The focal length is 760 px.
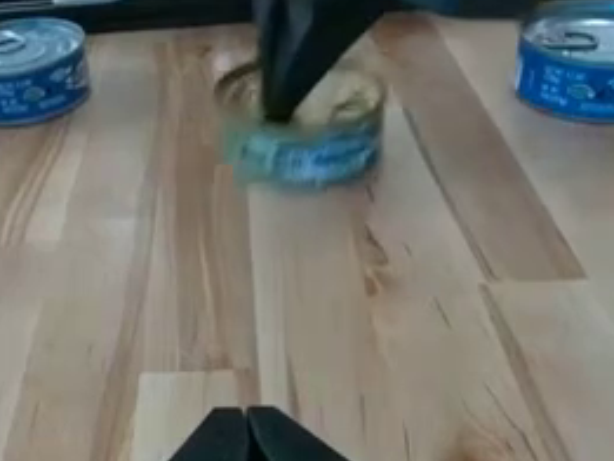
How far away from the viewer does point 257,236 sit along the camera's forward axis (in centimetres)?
34.2

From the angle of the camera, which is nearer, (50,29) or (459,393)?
(459,393)

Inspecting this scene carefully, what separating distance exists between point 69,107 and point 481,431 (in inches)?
12.18

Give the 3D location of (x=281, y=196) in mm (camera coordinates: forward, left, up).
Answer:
(370, 14, 16)

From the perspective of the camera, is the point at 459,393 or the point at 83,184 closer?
the point at 459,393

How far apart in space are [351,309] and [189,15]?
322 mm

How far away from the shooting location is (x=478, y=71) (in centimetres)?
48.2

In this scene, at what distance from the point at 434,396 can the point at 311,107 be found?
17.4 cm

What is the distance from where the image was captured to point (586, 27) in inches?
17.70

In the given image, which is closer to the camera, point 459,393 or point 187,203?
point 459,393

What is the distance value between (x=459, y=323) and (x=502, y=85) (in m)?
0.21

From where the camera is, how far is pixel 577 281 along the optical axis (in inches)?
12.53

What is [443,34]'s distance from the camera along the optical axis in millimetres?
532

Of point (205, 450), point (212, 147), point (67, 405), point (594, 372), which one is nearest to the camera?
point (205, 450)

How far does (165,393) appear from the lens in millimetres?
262

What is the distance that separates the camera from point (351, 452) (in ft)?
0.80

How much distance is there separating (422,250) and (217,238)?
0.09m

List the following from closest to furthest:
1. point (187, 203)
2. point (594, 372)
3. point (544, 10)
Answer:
point (594, 372) → point (187, 203) → point (544, 10)

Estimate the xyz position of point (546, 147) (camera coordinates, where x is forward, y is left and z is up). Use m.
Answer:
(0.409, -0.116, 0.040)

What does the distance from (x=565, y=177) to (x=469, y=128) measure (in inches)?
2.44

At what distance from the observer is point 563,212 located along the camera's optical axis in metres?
0.36

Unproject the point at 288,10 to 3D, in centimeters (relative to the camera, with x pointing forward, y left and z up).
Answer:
(34.3, 1.0, 9.4)

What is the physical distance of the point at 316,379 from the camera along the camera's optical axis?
10.64 inches
